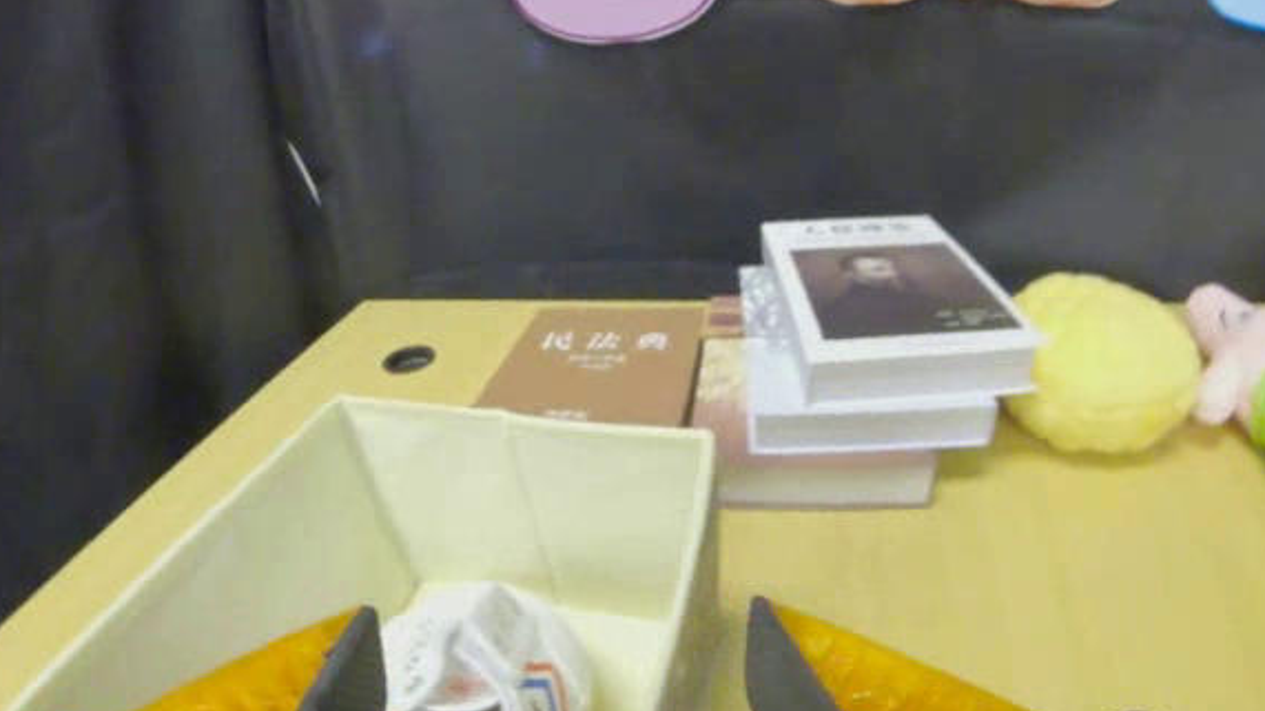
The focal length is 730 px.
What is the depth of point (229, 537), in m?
0.286
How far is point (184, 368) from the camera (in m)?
0.820
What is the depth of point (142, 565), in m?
0.500
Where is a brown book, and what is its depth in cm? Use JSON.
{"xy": [597, 366], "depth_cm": 59.7}
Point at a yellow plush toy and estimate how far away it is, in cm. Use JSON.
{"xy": [1108, 364], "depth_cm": 40.7}
